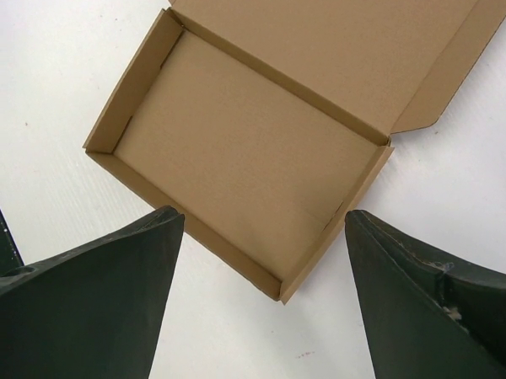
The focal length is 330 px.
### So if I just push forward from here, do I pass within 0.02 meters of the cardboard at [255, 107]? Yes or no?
No.

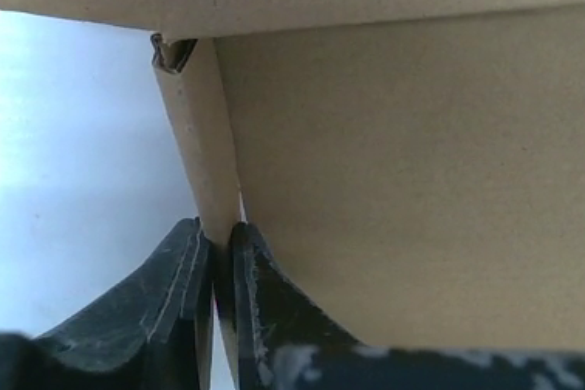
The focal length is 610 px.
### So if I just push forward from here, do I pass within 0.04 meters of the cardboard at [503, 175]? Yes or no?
No.

